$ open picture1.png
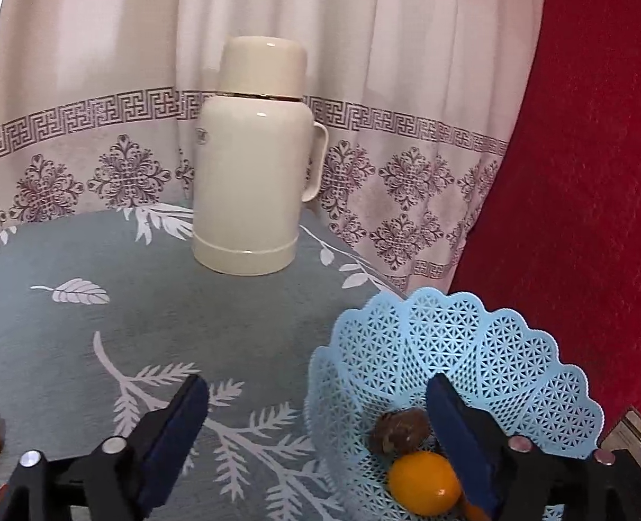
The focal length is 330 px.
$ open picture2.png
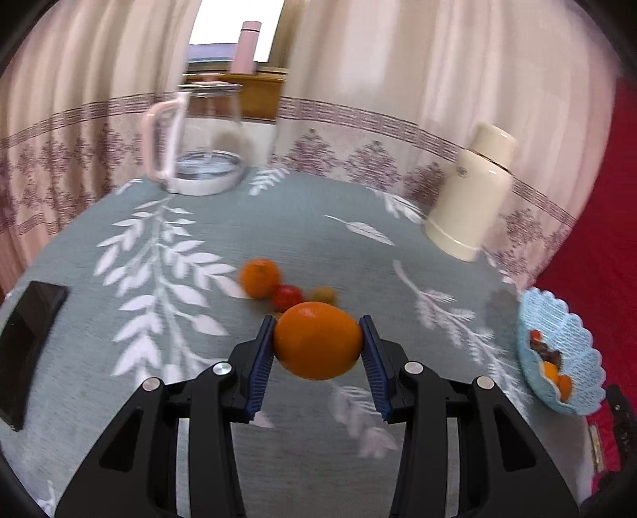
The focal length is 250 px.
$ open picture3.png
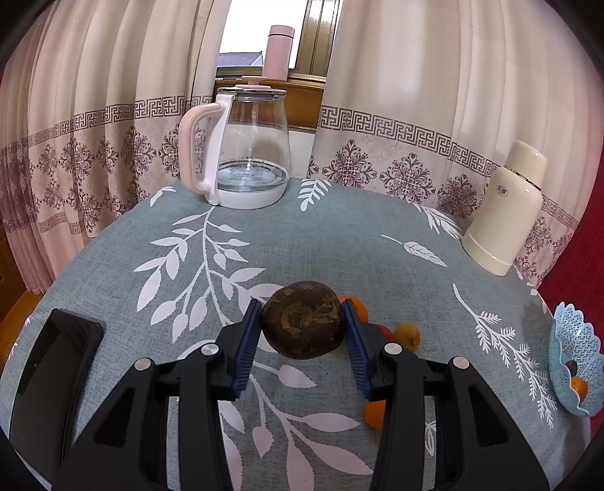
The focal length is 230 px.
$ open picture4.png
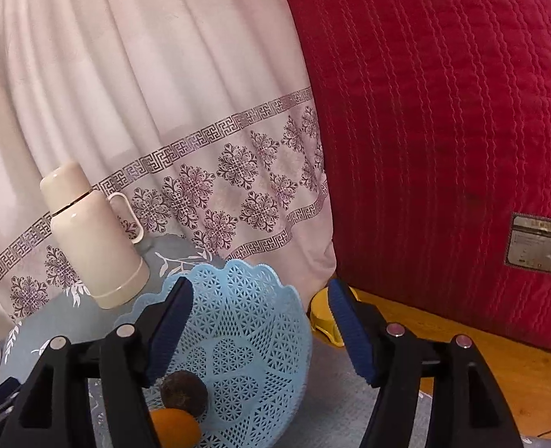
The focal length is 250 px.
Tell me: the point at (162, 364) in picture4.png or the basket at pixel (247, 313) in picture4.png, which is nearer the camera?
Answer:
The point at (162, 364) in picture4.png
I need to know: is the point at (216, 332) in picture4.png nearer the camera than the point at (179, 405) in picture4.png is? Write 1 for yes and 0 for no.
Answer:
0
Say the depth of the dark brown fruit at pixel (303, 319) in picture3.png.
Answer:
Roughly 10.5 cm
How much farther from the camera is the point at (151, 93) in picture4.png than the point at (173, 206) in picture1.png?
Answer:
11.3 cm
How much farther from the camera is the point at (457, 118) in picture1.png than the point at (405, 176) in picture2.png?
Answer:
16.9 cm
